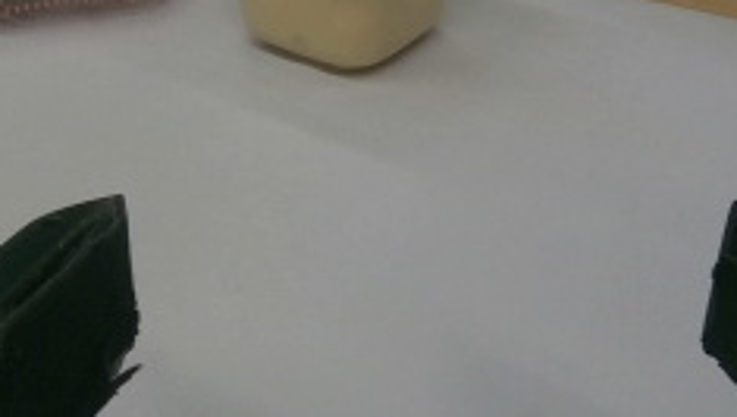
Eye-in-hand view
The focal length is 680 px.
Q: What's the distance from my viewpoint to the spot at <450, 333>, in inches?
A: 7.8 in
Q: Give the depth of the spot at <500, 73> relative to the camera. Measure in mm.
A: 320 mm
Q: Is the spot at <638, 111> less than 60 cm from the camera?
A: yes
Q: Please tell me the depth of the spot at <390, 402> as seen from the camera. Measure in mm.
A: 179 mm
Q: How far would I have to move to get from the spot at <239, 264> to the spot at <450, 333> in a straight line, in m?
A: 0.070 m
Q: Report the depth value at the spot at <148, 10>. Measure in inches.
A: 14.6 in
